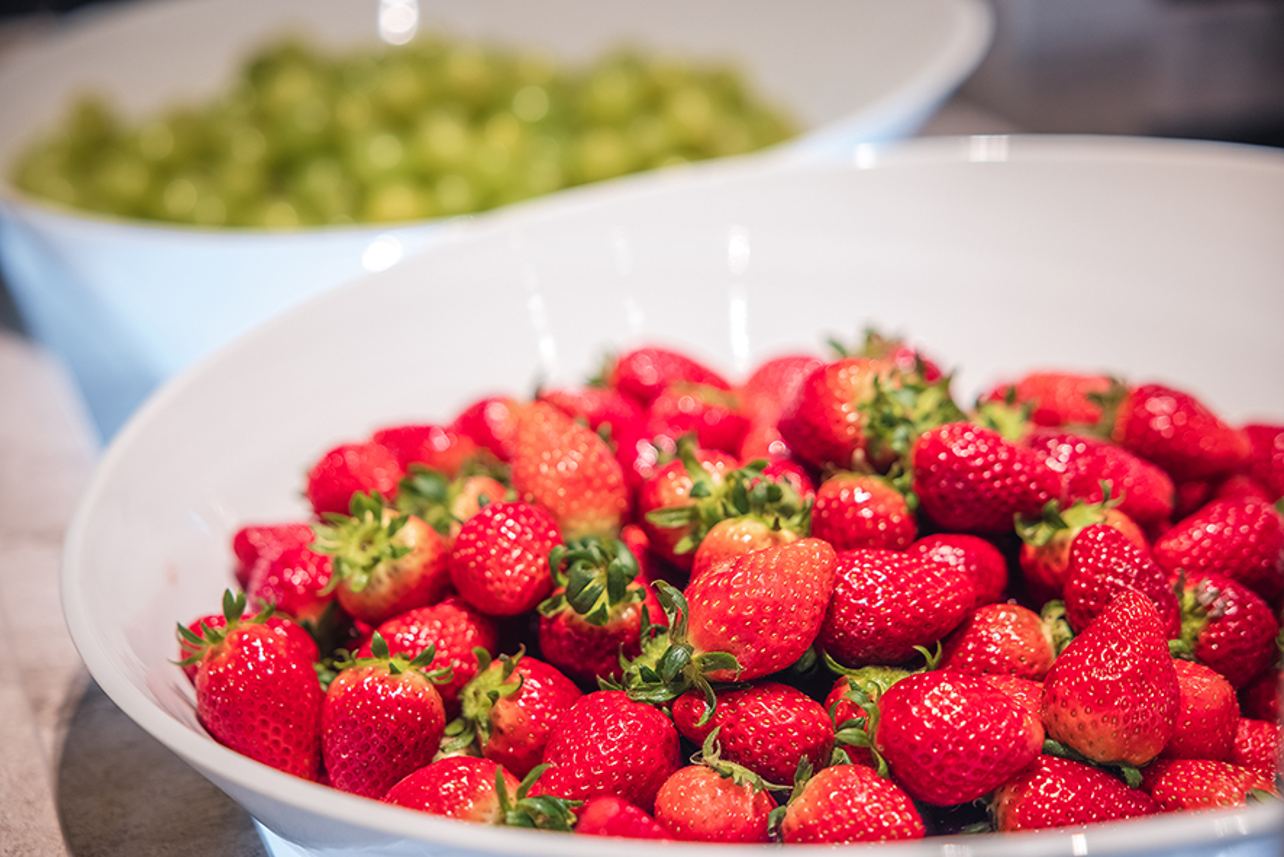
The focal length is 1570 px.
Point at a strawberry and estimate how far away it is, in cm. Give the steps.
Position in the image: (257, 690)
Edges: (223, 595), (310, 779)
Span in the image = √((310 - 223)² + (779 - 595)²) = 204 px
Actual span ≈ 4.1 cm
Depth = focal length × actual span / span in the image = 1570 × 4.1 / 204 = 31.6 cm
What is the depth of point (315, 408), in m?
0.450
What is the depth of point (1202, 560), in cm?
33.5
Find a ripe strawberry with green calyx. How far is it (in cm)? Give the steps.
Position in the image: (736, 622)
Edges: (628, 690), (834, 560)
Span in the image = √((834 - 628)² + (690 - 560)²) = 244 px
Actual span ≈ 4.7 cm
Depth = focal length × actual span / span in the image = 1570 × 4.7 / 244 = 30.2 cm
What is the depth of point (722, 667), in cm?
29.7
